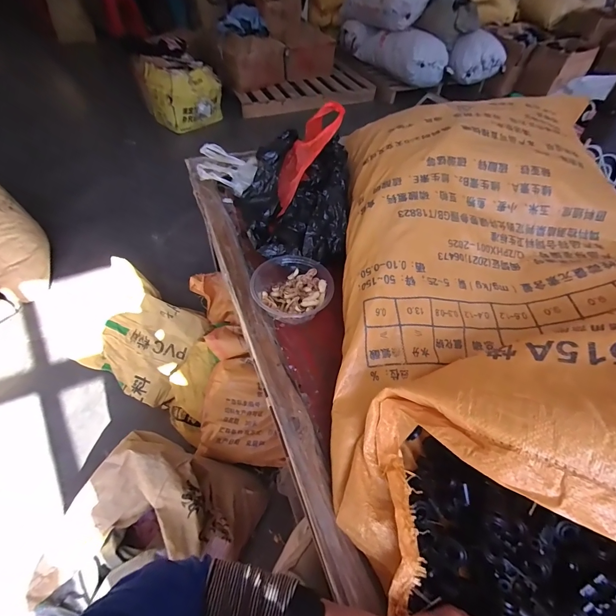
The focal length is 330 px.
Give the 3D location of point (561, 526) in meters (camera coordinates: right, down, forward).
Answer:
(0.277, 0.238, 0.359)

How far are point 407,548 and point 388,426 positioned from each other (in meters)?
0.12

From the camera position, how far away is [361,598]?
334 mm

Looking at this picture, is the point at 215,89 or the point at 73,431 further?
the point at 215,89

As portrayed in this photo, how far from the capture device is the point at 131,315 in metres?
1.14

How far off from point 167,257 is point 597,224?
1.79 metres

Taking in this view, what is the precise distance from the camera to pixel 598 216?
523 millimetres

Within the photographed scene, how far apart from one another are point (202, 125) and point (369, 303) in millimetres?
2601

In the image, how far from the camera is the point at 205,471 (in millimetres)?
835

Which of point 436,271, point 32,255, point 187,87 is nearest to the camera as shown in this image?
point 436,271

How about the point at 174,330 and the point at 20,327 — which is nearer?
the point at 174,330

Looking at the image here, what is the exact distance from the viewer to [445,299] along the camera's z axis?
486mm

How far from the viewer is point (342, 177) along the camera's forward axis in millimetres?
621

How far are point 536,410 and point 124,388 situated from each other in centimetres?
113.4

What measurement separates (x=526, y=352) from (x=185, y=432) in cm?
94.4

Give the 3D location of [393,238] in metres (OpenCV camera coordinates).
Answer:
(0.130, -0.106, 0.502)

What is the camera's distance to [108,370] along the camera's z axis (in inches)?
47.48

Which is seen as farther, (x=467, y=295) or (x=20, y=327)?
(x=20, y=327)

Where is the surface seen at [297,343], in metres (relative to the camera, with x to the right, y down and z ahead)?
(-0.017, 0.060, 0.552)

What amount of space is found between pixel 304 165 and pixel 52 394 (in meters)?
1.21

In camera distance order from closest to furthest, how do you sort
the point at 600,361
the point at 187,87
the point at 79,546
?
the point at 600,361, the point at 79,546, the point at 187,87

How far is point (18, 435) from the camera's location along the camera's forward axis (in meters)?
1.23

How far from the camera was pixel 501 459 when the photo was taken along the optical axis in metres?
0.26
